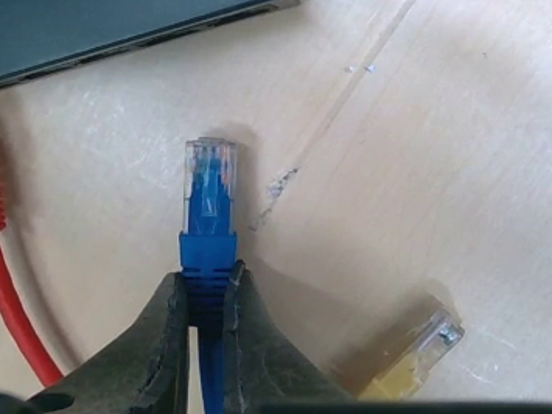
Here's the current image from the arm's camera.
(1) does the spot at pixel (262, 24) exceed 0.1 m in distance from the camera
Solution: Yes.
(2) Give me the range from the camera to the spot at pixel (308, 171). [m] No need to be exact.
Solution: 0.15
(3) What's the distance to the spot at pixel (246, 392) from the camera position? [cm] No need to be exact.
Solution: 8
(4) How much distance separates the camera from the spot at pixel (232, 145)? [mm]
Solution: 141
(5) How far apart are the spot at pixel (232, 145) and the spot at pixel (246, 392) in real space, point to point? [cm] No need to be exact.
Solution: 7
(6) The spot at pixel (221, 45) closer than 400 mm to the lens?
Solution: Yes.
